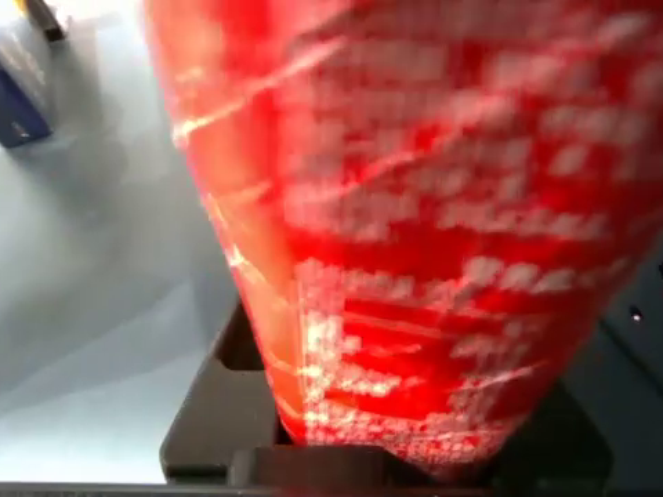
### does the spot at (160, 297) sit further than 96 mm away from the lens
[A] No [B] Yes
B

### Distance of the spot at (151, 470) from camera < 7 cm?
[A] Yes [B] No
B

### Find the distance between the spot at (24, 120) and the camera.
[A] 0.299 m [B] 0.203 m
A

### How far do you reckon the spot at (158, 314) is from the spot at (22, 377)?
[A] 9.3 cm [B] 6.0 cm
B

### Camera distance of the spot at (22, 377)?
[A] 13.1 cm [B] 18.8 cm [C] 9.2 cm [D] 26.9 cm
B

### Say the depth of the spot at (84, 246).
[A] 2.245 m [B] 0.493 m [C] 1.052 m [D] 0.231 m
D

